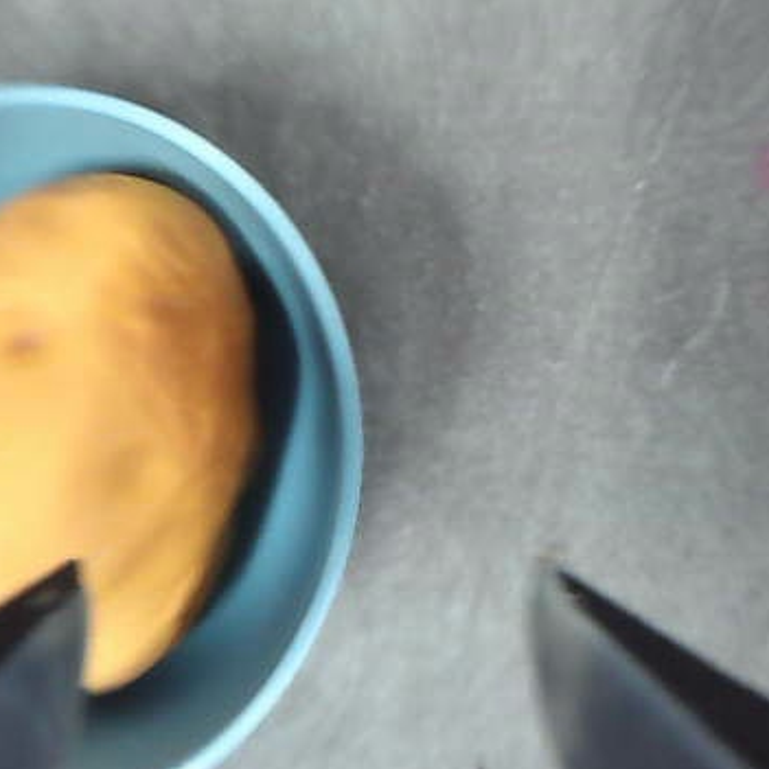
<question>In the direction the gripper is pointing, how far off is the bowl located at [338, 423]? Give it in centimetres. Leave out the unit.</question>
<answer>3.5</answer>
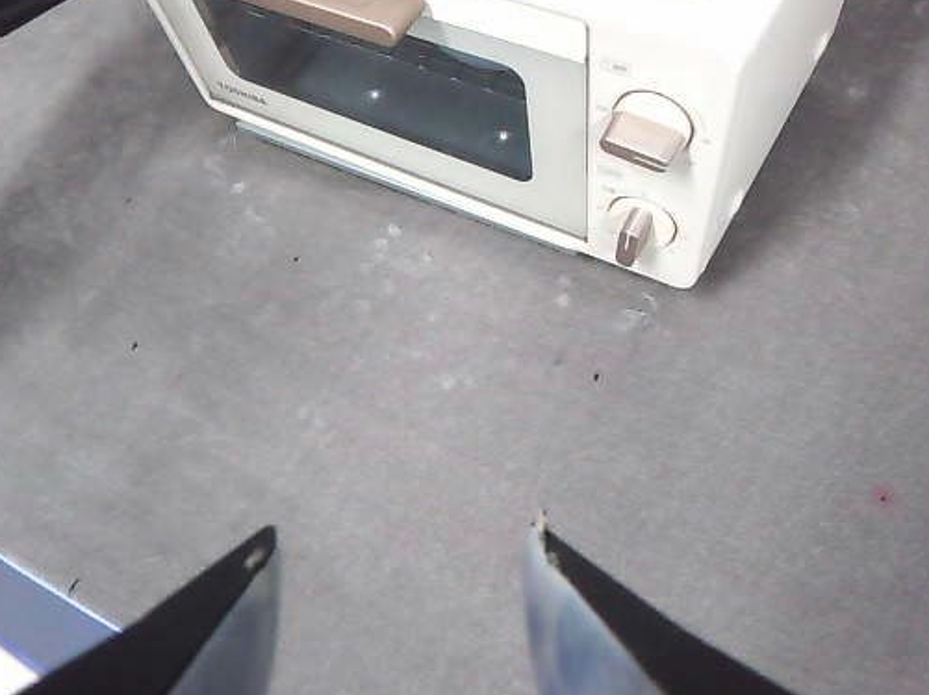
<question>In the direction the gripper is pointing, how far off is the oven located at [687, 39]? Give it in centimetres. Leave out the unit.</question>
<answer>23.4</answer>
